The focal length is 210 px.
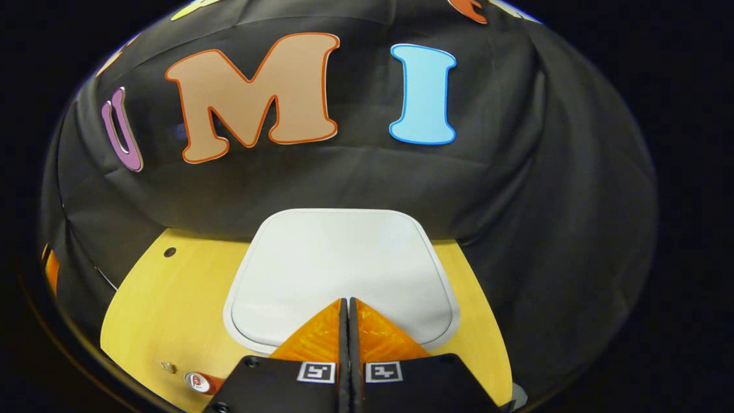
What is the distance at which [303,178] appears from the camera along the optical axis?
0.46 m

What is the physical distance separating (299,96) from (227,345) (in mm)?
608

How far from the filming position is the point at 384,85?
0.38 metres

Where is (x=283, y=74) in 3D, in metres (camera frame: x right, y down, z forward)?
(-0.153, -0.300, 0.305)

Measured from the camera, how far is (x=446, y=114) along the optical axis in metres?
0.43

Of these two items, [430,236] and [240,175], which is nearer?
[240,175]

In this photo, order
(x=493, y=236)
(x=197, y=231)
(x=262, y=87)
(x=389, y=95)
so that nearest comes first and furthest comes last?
(x=262, y=87)
(x=389, y=95)
(x=197, y=231)
(x=493, y=236)

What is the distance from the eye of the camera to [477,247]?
2.324ft

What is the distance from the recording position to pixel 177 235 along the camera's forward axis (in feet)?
1.67

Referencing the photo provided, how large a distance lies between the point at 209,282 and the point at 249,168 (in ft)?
1.17

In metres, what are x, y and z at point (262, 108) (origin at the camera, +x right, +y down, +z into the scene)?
(-0.201, -0.227, 0.336)

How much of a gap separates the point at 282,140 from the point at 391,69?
302 mm

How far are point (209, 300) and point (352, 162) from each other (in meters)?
0.52

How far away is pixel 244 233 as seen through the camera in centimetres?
51.5

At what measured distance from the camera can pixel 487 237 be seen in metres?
0.69

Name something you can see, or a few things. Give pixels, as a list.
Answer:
- white lid (339, 265)
- pop can (200, 383)

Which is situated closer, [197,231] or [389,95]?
[389,95]

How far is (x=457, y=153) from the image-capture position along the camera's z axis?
0.48m
